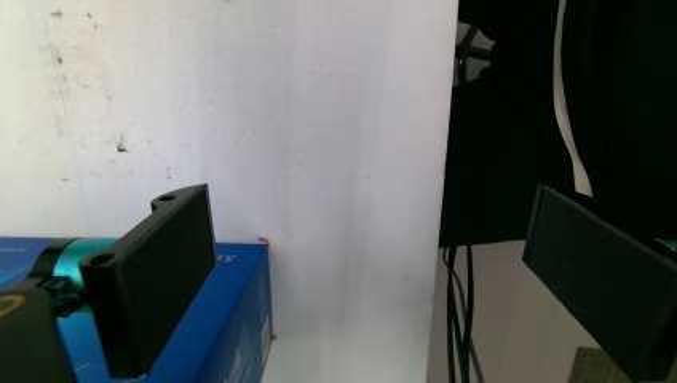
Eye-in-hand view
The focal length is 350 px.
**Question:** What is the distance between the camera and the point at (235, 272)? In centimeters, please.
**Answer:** 24.8 cm

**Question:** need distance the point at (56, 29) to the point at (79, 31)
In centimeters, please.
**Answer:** 1.6 cm

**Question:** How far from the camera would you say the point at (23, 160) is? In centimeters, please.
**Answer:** 28.1 cm

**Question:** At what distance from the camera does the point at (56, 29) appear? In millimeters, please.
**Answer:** 253 mm

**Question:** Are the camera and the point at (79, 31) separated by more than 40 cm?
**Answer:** no

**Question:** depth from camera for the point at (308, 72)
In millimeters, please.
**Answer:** 257 mm

